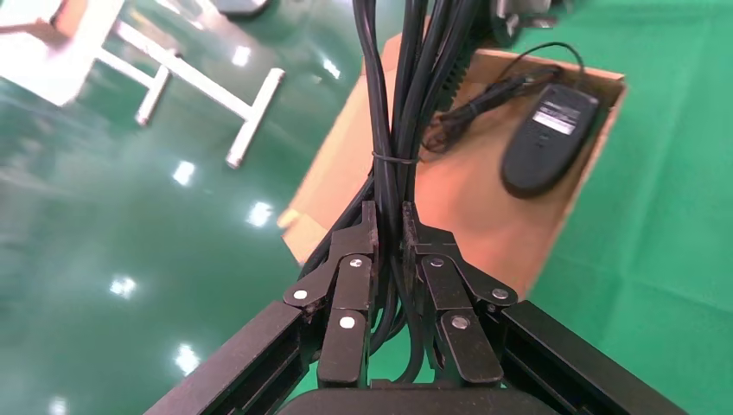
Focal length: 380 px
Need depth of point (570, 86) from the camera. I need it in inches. 13.4 in
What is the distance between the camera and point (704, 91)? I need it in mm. 318 mm
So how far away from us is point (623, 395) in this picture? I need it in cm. 7.5 cm
